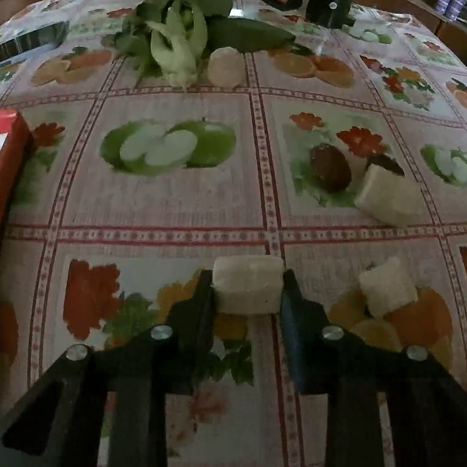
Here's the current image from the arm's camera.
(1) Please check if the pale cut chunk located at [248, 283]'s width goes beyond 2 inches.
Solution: No
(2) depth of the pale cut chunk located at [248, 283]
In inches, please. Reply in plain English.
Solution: Maybe 4.3 inches.
